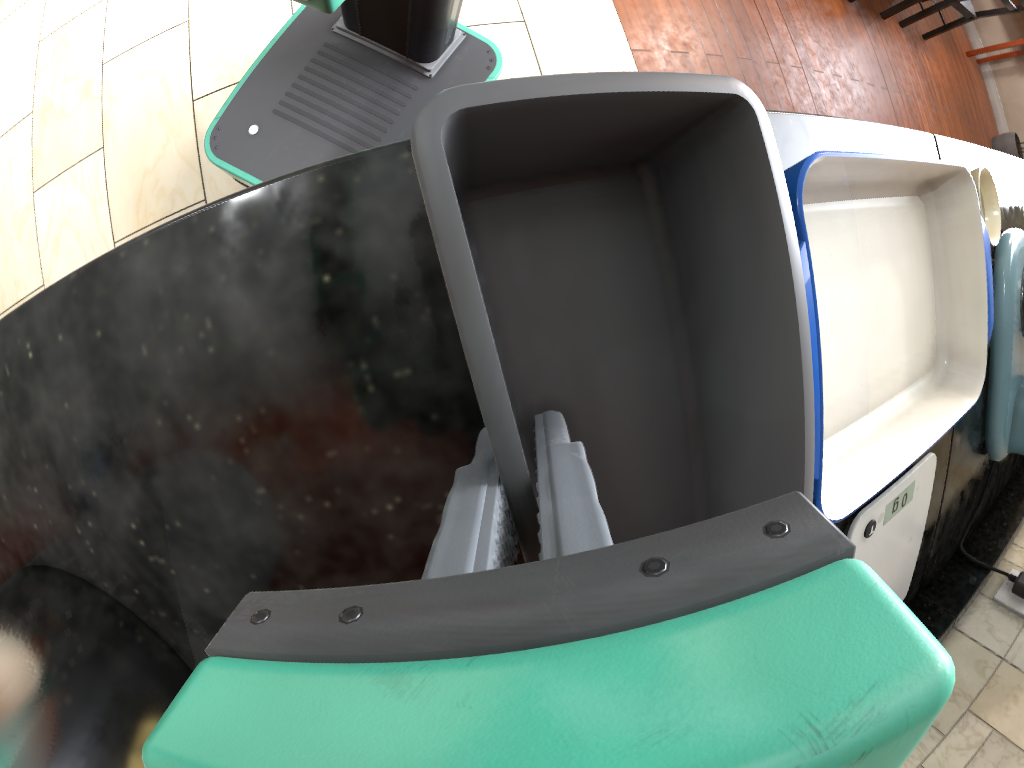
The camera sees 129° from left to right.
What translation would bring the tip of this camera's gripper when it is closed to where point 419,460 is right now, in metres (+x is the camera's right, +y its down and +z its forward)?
(-0.051, 0.013, 0.033)

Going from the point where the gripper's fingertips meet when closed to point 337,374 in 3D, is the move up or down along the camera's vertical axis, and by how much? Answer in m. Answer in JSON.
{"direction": "up", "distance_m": 0.029}

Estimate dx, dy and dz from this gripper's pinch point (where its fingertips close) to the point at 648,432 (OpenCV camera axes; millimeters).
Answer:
(61, -1, 33)

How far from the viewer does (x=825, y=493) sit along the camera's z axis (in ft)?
0.810

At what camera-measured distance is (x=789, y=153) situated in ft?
0.773

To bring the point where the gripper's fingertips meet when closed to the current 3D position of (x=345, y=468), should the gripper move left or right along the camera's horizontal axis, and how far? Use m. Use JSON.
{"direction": "left", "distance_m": 0.087}

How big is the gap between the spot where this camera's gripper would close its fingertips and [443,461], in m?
0.055

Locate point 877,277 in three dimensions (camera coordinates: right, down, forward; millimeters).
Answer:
(284, -83, 267)

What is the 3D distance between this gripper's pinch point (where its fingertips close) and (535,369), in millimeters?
34

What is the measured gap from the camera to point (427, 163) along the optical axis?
10.7 centimetres

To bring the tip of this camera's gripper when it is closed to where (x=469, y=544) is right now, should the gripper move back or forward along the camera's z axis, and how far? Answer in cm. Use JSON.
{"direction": "back", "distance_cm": 8.4}

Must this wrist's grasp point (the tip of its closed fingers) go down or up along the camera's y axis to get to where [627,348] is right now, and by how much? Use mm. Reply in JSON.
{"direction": "up", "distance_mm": 41}

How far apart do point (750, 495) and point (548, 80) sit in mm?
197

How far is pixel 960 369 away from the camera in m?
0.290

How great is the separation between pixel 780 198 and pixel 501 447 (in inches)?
5.20

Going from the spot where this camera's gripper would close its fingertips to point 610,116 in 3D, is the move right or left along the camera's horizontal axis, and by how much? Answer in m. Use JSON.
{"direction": "right", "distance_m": 0.027}

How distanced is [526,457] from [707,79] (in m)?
0.170

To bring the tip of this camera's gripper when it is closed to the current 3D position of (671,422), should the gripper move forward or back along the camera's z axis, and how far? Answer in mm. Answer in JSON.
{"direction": "forward", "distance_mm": 35}

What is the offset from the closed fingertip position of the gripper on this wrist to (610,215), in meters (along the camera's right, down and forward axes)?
(0.038, -0.101, 0.008)

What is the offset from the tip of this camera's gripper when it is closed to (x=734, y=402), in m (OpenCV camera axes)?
(0.096, -0.016, 0.008)
